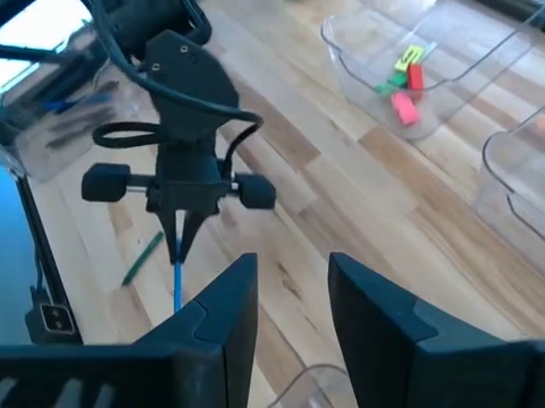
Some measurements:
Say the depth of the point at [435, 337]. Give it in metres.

Maybe 0.06 m.

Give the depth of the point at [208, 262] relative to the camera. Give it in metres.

Looks like 0.48 m.

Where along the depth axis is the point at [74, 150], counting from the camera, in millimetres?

It's 636 mm away.

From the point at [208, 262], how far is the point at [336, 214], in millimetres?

About 176 mm apart.

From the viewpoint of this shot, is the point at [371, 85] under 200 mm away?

no

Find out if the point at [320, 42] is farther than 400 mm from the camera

yes

